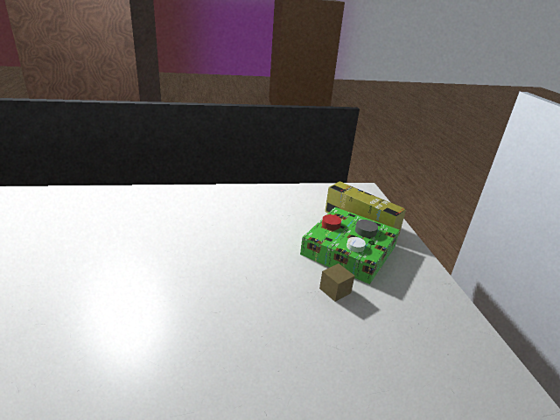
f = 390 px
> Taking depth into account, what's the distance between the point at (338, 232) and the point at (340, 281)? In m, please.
0.139 m
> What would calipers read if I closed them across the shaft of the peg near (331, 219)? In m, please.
0.037 m
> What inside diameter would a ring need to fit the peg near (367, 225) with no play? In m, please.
0.042 m
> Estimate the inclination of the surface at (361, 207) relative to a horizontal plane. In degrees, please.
89 deg
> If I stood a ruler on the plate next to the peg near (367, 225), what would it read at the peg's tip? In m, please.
0.014 m
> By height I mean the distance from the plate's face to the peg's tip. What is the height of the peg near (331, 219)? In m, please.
0.013 m
